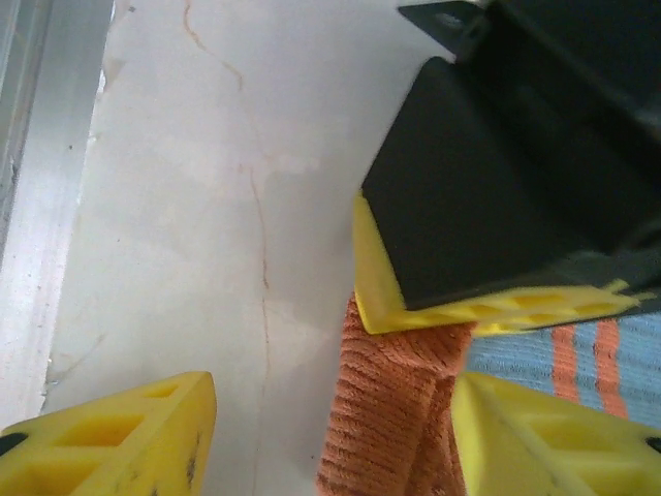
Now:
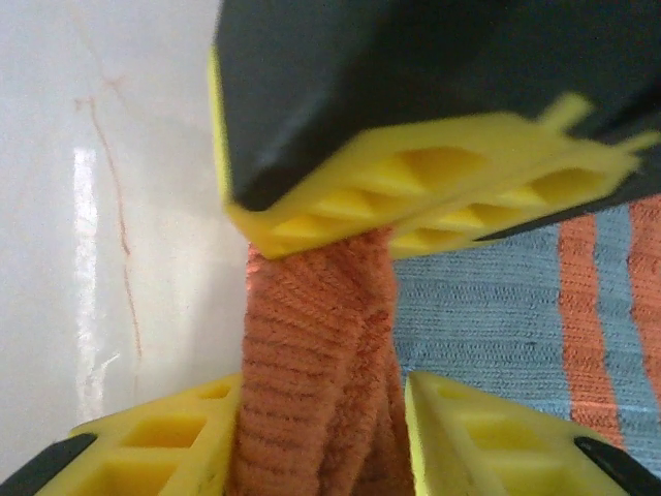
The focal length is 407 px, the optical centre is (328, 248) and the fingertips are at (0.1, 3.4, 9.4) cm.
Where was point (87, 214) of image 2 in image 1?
[240, 252]
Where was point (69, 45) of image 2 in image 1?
[239, 125]
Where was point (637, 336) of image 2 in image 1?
[601, 403]
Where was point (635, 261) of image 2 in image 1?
[598, 348]
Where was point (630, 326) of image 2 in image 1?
[596, 394]
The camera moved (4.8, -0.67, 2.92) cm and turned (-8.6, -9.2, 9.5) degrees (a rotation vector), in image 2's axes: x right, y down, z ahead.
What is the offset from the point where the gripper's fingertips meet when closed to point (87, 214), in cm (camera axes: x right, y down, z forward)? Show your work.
Match in image 1: (240, 252)
Lens distortion: small
With the camera's turn undone = (240, 252) rotated by (8.6, 9.2, -9.5) degrees = (303, 200)
Parallax in x = 303 - 87 = 216 px
Pixels from centre = 303 - 328 = -25 px
Depth = (focal length × move right - pixels from centre × move ahead) / parallax = (407 × 4.8 - (-25) × 2.92) / 216 = (1953.6 - (-73)) / 216 = 2026.6 / 216 = 9.4 cm
Right of the camera = (x - centre x) × depth / focal length = (87 - 328) × 9.4 / 407 = -5.6 cm
Down from the camera = (y - centre y) × depth / focal length = (214 - 248) × 9.4 / 407 = -0.8 cm
From the fingertips = (right, down, depth) - fingertips = (-5.6, -0.8, 9.4) - (0.1, 3.4, 9.4) = (-5.7, -4.2, 0.0) cm
Between the fingers? no
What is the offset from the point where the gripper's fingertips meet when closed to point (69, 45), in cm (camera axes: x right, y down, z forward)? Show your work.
Match in image 1: (239, 125)
Lens distortion: small
With the camera's turn undone = (239, 125) rotated by (8.6, 9.2, -9.5) degrees = (278, 71)
Parallax in x = 278 - 69 = 209 px
Pixels from centre = 278 - 328 = -50 px
Depth = (focal length × move right - pixels from centre × move ahead) / parallax = (407 × 4.8 - (-50) × 2.92) / 209 = (1953.6 - (-146)) / 209 = 2099.6 / 209 = 10.0 cm
Right of the camera = (x - centre x) × depth / focal length = (69 - 328) × 10.0 / 407 = -6.4 cm
Down from the camera = (y - centre y) × depth / focal length = (45 - 248) × 10.0 / 407 = -5.0 cm
From the fingertips = (right, down, depth) - fingertips = (-6.4, -5.0, 10.0) - (0.1, 3.4, 9.4) = (-6.5, -8.4, 0.6) cm
Between the fingers? no
